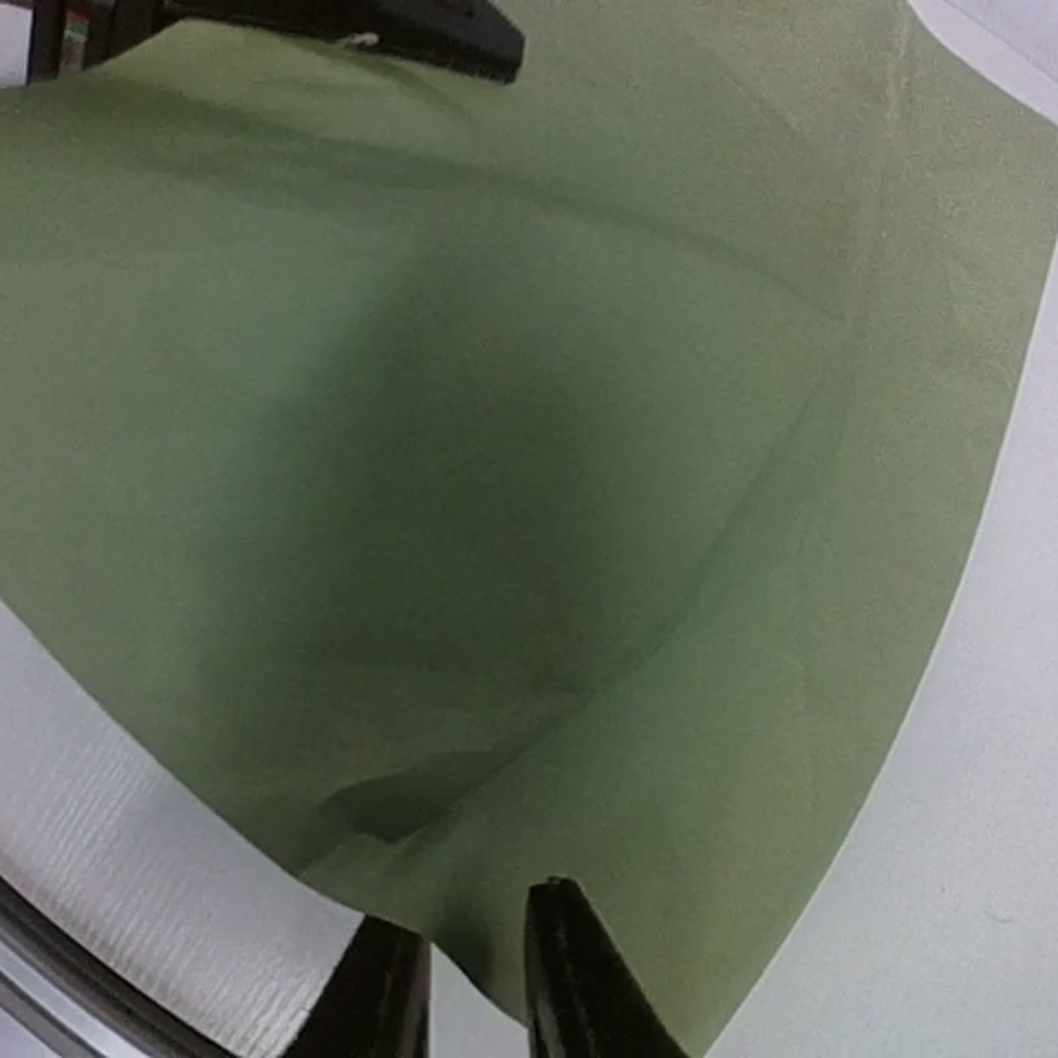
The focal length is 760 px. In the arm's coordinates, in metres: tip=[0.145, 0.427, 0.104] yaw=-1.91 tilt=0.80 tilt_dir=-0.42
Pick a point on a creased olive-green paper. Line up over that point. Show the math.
Creased olive-green paper: at (483, 463)
Spot straight below the gripper: (453, 850)
Error right in the image ≈ 0.008 m
Error up in the image ≈ 0.109 m
Image right, in the arm's axes = (cos(yaw), sin(yaw)) = (cos(-1.91), sin(-1.91)) = (-0.333, -0.943)
Image up, in the arm's axes = (-sin(yaw), cos(yaw)) = (0.943, -0.333)
Move = error right × image right + error up × image up = 0.008 × (-0.333, -0.943) + 0.109 × (0.943, -0.333) = (0.100, -0.044) m
Goal = tip + move = (0.145, 0.427) + (0.100, -0.044) = (0.245, 0.383) m
Length of the move = √(0.100² + (-0.044)²) = 0.109 m
Lined up before moving (within 0.02 m)? 0.109 ≥ 0.02, so no
